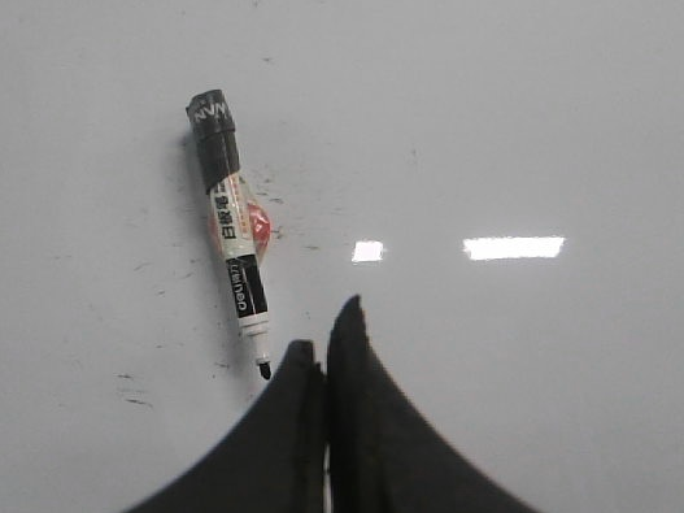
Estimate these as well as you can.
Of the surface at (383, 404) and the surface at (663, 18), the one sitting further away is the surface at (663, 18).
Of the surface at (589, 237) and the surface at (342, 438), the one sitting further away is the surface at (589, 237).
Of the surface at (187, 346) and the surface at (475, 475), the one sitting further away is the surface at (187, 346).
